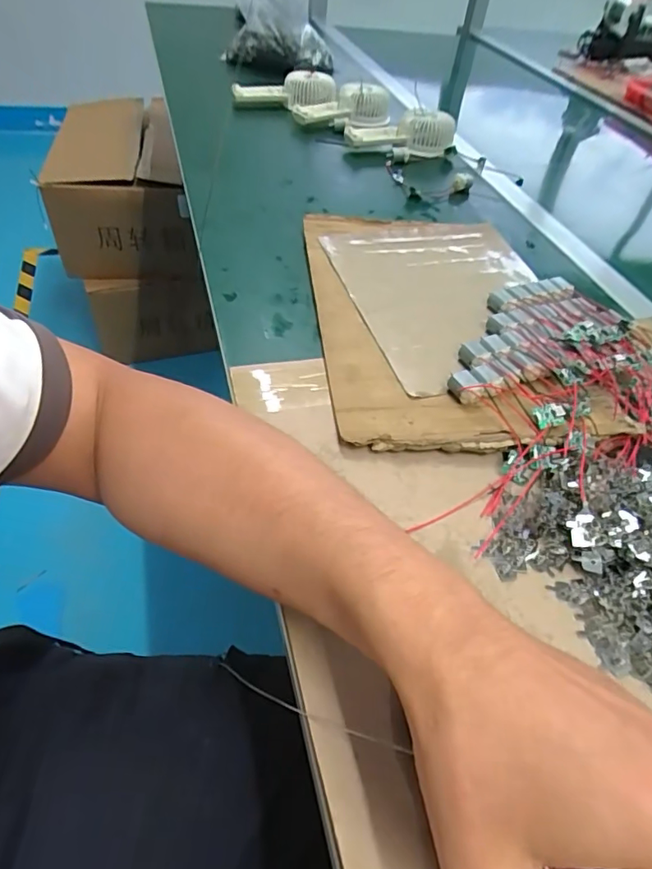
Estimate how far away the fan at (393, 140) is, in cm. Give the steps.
Edges: (344, 142), (456, 130)
Real size: about 15.7 cm
Size in pixels = sqrt((456 - 344)^2 + (142 - 130)^2) = 113 px
Focal length: about 510 px
Depth = focal length * real size / size in pixels = 510 * 15.7 / 113 = 70.9 cm
